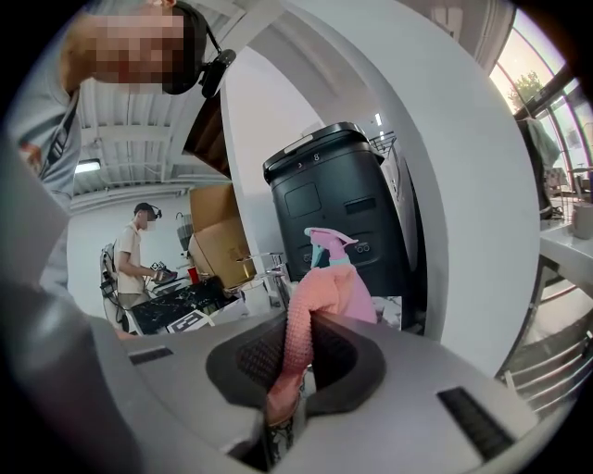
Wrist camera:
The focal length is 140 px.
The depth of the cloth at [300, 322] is 93 mm.
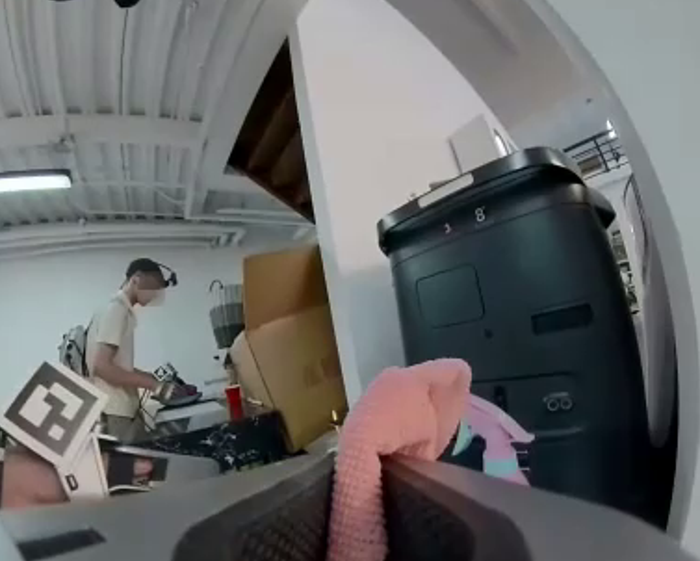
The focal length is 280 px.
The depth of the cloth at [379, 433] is 93 mm.
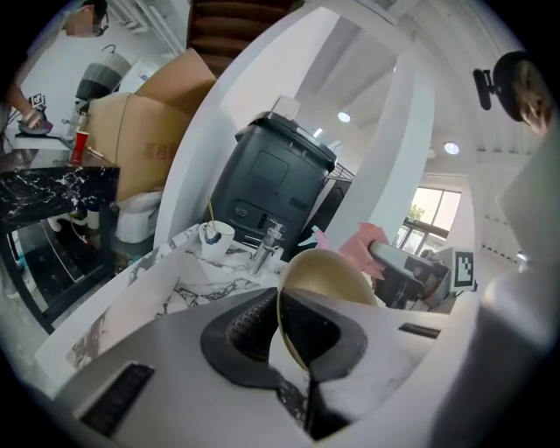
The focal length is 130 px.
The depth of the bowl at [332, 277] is 136 mm.
